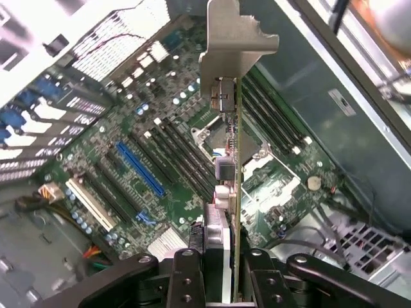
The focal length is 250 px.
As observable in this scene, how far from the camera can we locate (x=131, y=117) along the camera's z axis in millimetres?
342

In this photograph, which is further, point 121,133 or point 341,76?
point 121,133

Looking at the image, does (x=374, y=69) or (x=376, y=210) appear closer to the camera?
(x=376, y=210)

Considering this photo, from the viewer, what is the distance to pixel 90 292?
0.078 meters

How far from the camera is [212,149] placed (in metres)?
0.343

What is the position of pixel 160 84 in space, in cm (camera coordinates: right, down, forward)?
(-5.9, -9.7, 33.9)

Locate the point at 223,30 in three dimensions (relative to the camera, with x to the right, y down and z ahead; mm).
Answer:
(7, -45, 89)

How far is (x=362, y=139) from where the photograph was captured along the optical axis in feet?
0.806

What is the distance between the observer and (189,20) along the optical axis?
314 millimetres

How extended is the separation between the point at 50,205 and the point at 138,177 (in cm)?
11.8

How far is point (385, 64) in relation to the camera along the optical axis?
0.365 m

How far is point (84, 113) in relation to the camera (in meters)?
0.295

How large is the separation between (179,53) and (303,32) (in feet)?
0.612

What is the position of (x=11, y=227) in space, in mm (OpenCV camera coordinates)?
(-204, 74, 263)

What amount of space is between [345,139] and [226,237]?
22.5cm

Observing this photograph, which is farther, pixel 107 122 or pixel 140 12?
pixel 107 122

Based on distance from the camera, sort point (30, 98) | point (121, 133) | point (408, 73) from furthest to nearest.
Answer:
point (408, 73), point (121, 133), point (30, 98)

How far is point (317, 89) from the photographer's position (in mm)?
253

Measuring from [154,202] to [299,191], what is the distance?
20.1 centimetres

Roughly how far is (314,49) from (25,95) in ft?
0.804

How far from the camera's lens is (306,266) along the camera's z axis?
0.316 feet

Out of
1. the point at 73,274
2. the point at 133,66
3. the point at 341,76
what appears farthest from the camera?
the point at 133,66

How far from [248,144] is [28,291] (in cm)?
28.6
